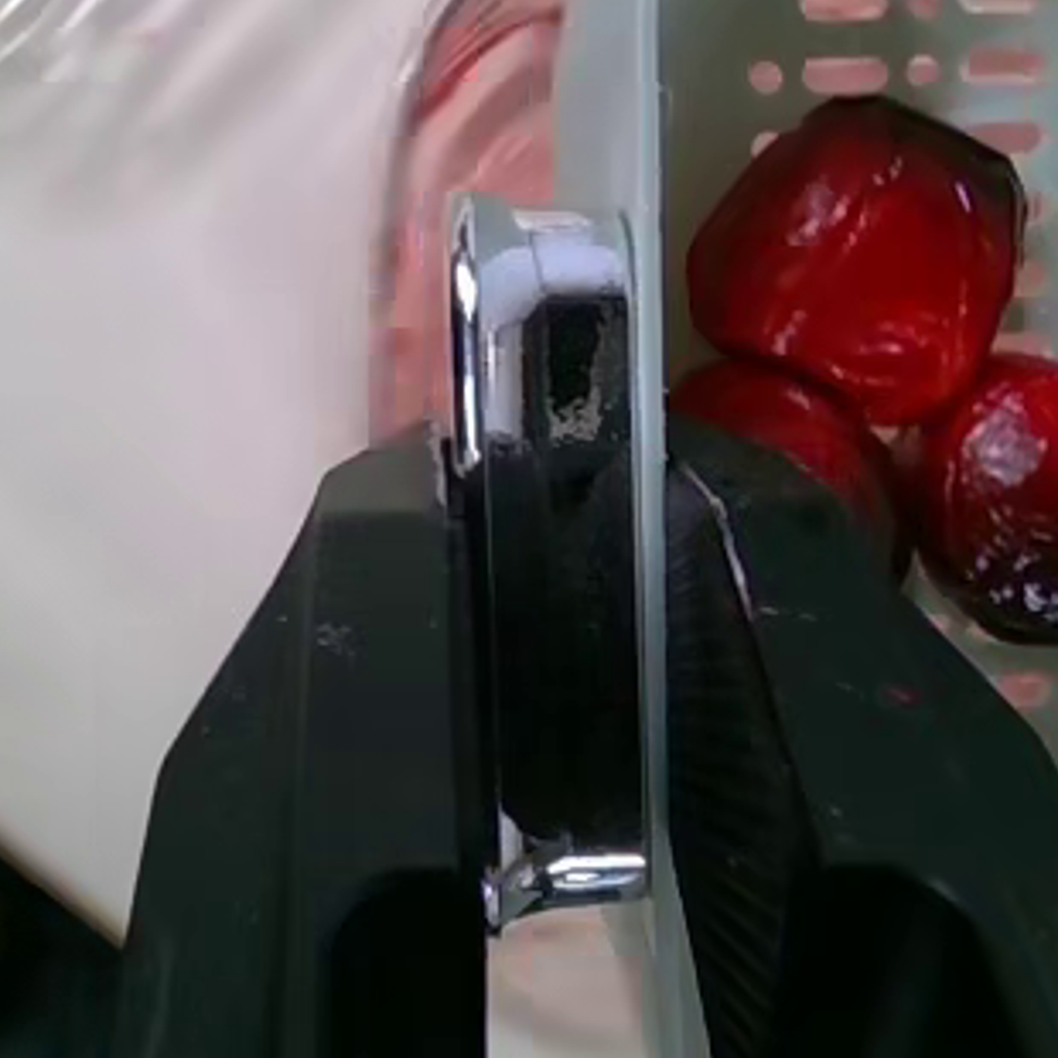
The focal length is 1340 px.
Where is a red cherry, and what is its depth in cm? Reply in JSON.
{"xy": [858, 250], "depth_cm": 12.5}
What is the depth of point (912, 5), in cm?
13.8
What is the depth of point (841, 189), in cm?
12.5
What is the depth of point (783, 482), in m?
0.079
